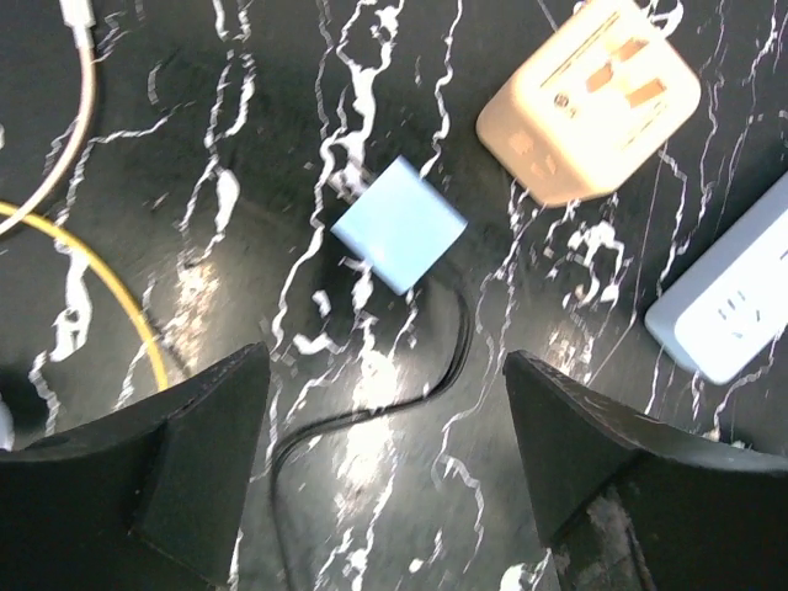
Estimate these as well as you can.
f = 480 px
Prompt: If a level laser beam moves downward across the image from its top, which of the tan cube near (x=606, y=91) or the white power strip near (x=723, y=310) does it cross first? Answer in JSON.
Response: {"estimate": "the tan cube"}

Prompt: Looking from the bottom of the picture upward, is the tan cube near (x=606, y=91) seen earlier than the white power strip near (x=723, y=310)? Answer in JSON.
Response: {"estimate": "no"}

